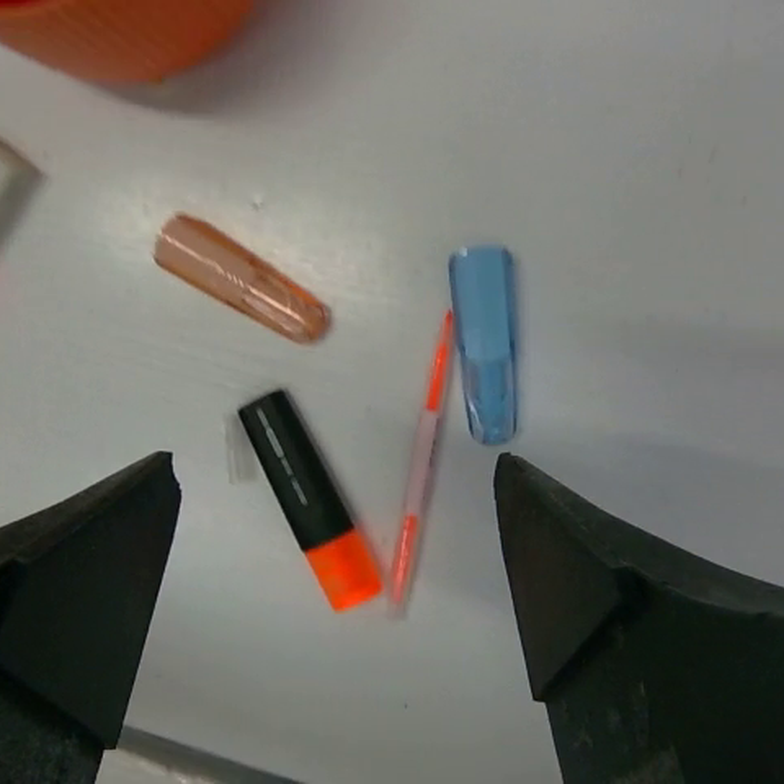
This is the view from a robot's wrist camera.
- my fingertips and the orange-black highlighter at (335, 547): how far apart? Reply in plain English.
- Something like 14.9 centimeters.
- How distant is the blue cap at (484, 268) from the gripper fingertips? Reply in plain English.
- Around 14.7 centimeters to the blue cap at (484, 268).
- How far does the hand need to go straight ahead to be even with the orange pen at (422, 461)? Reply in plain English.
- That'd be 8.0 centimeters.
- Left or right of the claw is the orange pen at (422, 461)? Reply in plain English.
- Right!
